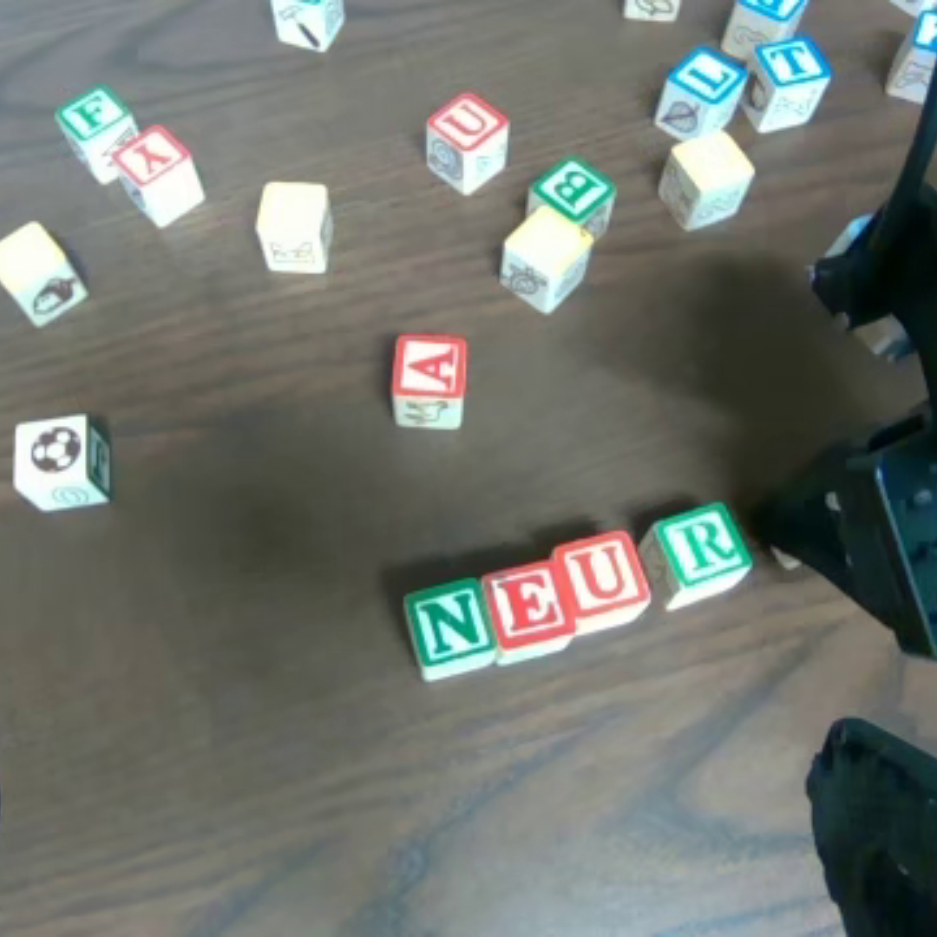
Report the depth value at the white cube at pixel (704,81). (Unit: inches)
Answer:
Depth: 16.3 inches.
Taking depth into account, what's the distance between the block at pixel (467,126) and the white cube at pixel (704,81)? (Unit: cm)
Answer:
Straight line: 12.0 centimetres.
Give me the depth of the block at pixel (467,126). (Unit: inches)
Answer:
That's 16.1 inches.
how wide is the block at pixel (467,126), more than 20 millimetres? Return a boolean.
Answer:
true
